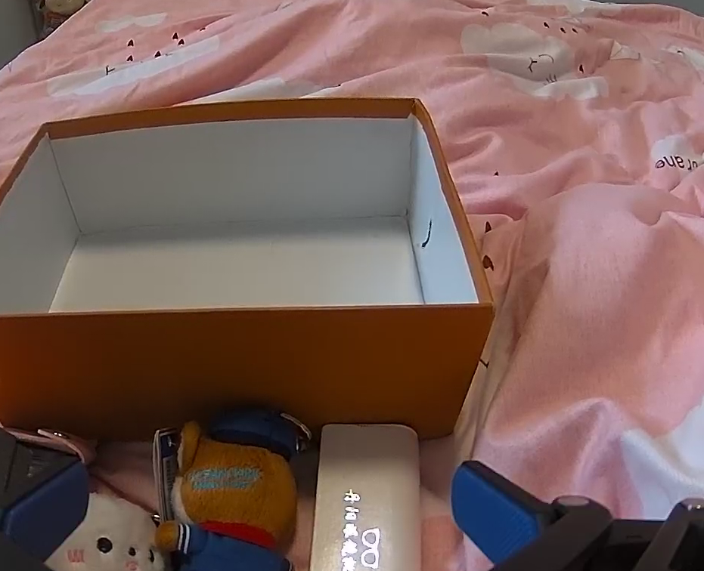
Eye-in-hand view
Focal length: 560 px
Operator: In this picture, how far from the camera is the brown plush bear? Give it in inches. Write unknown for anything that's not in the picture.
Robot: About 9.7 inches
Operator: Give a pixel on a white plush toy, and its distance along the optical axis in inches. Write unknown for anything that's not in the picture.
Robot: (114, 553), 8.5 inches
Operator: dist the open orange box @ (208, 365) to the spot at pixel (64, 353)? Give it in inches. Write unknown for anything that's not in the picture.
Robot: About 3.0 inches
Operator: Pick the nearer of the spot at pixel (692, 543) and the spot at pixel (543, 461).
Robot: The spot at pixel (692, 543)
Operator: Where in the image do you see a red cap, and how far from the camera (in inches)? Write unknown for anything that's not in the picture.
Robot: unknown
